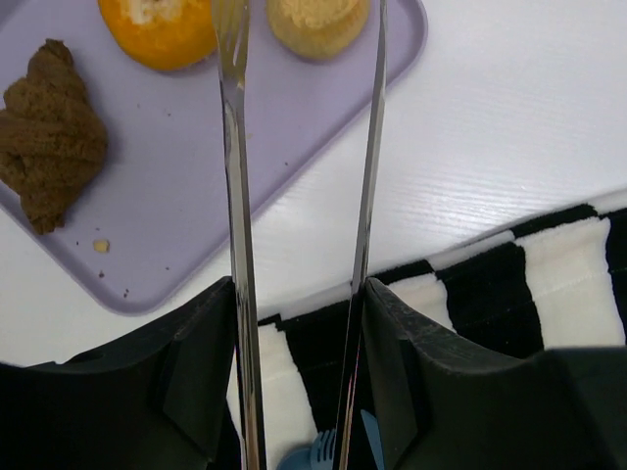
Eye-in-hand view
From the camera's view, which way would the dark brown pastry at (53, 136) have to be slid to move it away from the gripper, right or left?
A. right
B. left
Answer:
B
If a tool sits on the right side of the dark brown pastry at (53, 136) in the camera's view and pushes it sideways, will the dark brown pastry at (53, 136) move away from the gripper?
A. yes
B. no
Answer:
A
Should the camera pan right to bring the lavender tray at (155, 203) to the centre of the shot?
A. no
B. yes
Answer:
A
